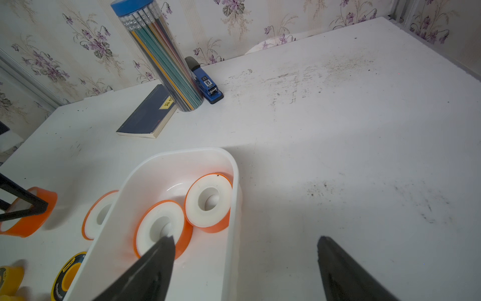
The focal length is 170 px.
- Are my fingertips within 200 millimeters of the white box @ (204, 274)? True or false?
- True
